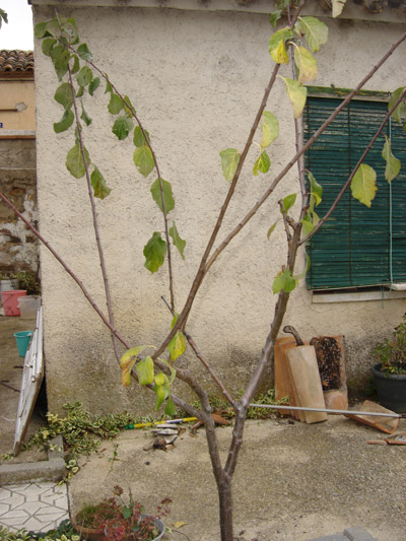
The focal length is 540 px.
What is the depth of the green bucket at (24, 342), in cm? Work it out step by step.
Endpoints: (23, 330), (23, 357)
Actual span ≈ 31.2 cm
Span in the image = 357 − 330 = 27 px
Distance from the camera = focal length × actual span / span in the image = 540 × 31.2 / 27 = 624.0 cm
